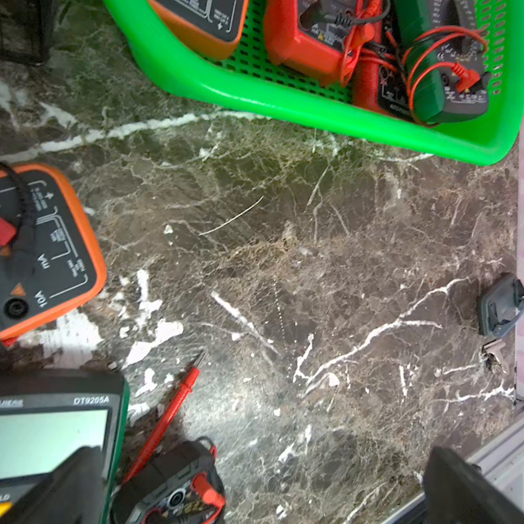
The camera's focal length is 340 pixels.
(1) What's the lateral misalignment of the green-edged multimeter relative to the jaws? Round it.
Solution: Left: 0.13m.
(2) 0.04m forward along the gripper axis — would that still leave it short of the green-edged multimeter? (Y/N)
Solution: Y.
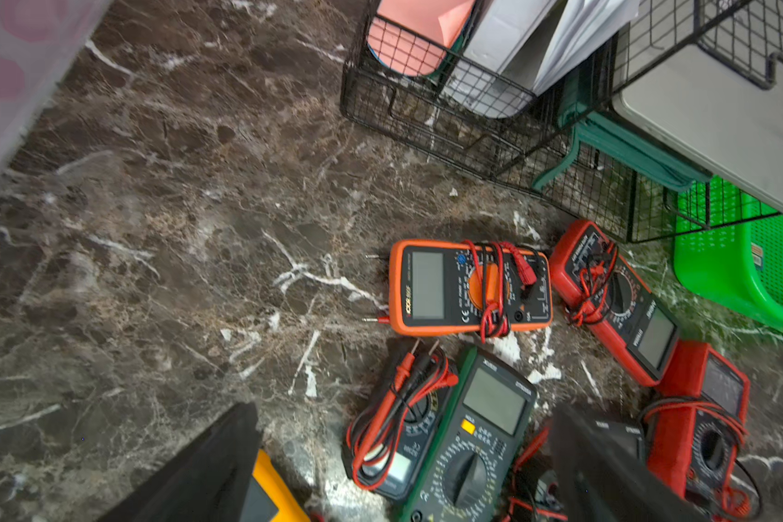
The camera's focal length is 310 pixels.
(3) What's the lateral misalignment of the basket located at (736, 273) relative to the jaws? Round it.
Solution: Right: 0.37m.
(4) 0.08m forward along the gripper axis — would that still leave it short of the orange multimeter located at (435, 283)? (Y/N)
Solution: Y.
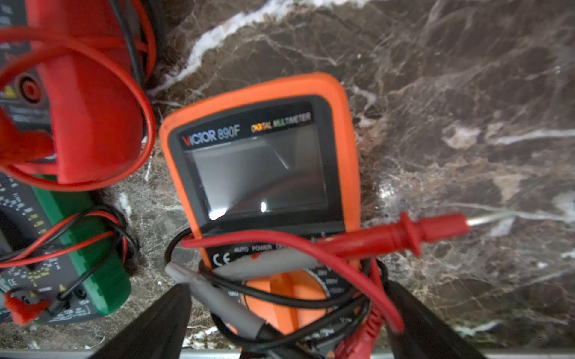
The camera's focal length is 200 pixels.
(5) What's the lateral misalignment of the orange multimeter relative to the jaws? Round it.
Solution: Left: 0.02m.
